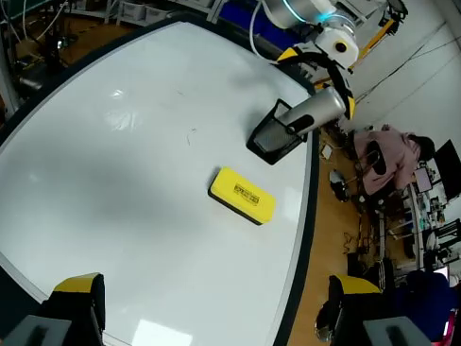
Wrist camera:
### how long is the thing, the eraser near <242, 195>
0.11 metres

